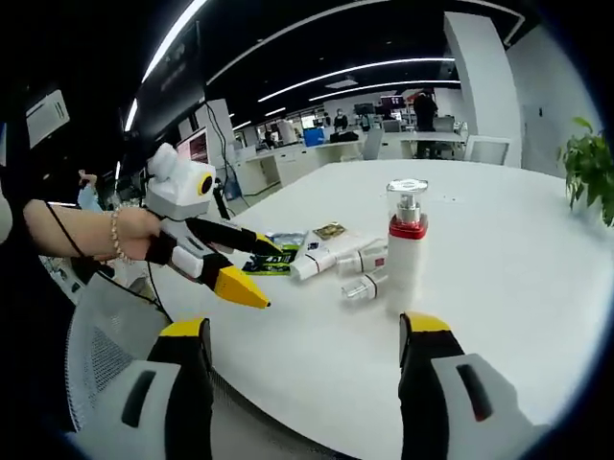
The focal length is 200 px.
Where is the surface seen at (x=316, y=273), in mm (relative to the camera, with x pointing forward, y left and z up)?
(352, -20, -76)

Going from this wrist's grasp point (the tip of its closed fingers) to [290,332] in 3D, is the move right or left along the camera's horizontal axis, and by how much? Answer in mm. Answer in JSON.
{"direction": "left", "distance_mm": 31}

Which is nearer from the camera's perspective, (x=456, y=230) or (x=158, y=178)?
(x=158, y=178)

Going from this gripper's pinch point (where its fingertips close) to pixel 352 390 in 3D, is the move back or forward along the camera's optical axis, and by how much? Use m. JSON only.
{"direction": "forward", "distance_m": 0.031}

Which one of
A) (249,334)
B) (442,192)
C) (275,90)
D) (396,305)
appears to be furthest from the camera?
(275,90)

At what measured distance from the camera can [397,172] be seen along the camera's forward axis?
78.2 centimetres

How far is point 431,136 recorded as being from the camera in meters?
2.065

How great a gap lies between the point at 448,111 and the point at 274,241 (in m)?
6.900

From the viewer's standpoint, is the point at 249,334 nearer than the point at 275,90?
Yes

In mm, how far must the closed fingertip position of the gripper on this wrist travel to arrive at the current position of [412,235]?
111

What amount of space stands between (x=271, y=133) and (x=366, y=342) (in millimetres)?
5763

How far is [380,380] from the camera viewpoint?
0.525 feet

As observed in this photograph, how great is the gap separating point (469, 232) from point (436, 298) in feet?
0.688

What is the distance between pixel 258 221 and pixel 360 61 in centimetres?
510.6

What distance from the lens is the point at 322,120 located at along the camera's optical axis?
212.21 inches

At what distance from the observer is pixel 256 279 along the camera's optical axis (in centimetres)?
37.5

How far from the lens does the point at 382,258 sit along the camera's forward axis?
309 millimetres

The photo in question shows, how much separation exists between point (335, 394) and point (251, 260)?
0.329 meters

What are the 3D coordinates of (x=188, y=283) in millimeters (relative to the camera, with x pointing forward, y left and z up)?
(409, 273, -123)

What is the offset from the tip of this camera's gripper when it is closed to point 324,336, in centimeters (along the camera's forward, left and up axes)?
(10.6, -1.4, -8.1)

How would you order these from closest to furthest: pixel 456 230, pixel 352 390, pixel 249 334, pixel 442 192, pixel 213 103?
pixel 352 390 → pixel 249 334 → pixel 456 230 → pixel 442 192 → pixel 213 103

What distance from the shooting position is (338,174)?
94.9cm

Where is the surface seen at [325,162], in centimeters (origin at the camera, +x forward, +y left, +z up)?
(287.3, -30.9, 101.2)

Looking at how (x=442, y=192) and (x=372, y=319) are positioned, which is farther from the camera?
(x=442, y=192)

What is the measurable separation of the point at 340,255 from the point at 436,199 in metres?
0.366

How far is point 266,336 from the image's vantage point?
9.87 inches

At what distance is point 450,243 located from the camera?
1.041 feet
